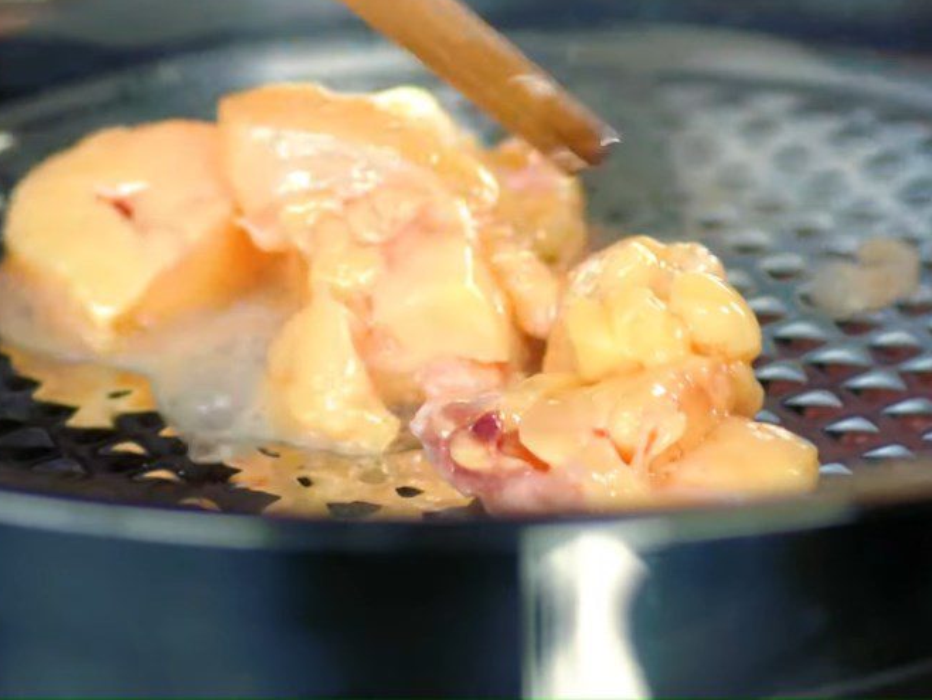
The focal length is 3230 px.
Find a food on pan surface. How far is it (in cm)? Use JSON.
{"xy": [394, 305], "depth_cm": 46.4}
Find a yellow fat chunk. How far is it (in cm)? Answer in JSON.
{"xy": [121, 240], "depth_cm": 48.9}
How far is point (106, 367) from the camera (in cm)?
47.3
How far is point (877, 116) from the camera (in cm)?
53.3
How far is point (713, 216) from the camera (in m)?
0.50
